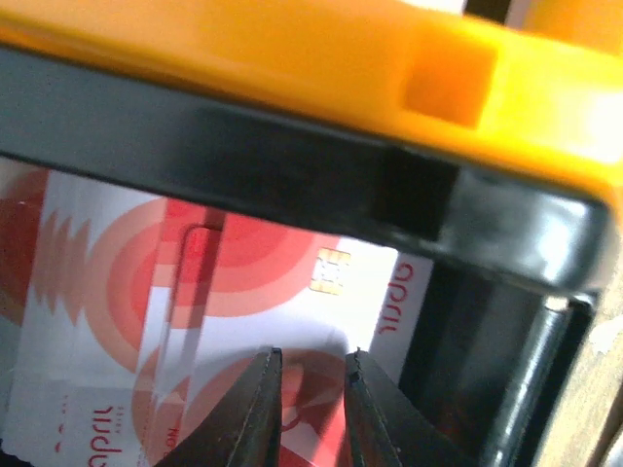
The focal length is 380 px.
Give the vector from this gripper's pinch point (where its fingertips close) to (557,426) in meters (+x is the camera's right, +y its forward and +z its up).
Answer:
(0.076, 0.022, -0.025)

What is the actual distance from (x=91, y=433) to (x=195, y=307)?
39 mm

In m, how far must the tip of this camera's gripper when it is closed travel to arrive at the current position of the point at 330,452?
0.021

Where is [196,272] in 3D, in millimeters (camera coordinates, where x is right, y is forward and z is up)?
(-26, 86, -8)

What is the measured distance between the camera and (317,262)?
0.282ft

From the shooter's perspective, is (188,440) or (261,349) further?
(261,349)

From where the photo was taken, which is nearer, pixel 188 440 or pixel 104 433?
pixel 188 440

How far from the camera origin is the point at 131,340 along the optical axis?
3.44 inches

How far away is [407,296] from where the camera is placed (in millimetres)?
91

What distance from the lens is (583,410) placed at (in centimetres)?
11.7

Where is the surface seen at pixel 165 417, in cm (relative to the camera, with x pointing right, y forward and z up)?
(-3.5, 9.1, -4.3)

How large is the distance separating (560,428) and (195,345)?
11.4cm

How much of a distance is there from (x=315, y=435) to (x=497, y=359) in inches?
1.87

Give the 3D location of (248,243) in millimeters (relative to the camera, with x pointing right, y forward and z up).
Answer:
(-13, 83, -1)

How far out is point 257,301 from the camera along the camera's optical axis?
0.284ft

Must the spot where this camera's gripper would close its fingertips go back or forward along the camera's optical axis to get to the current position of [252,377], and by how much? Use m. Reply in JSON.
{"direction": "back", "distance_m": 0.019}

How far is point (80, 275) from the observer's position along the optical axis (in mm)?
83

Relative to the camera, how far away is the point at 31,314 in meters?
0.083

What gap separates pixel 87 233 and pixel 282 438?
0.066 meters

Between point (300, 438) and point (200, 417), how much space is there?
25 millimetres

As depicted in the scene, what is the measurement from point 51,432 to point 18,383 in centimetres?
1.4

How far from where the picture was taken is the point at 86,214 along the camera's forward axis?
8.1cm

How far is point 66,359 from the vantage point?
86 mm

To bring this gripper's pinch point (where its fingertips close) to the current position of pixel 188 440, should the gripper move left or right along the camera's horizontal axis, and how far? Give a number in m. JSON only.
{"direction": "left", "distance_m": 0.019}

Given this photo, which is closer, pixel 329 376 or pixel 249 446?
pixel 249 446
